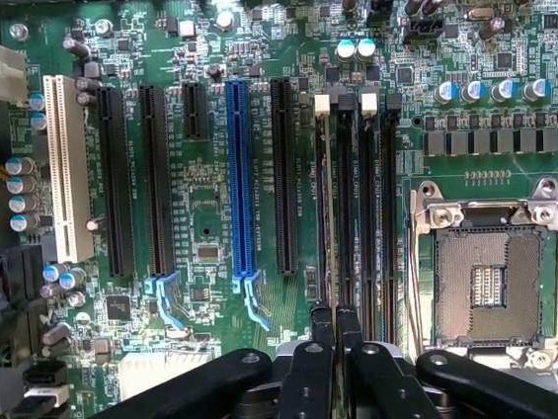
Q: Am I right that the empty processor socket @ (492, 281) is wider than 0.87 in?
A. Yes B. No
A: A
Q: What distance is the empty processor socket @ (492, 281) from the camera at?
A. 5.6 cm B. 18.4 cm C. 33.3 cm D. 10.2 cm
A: B
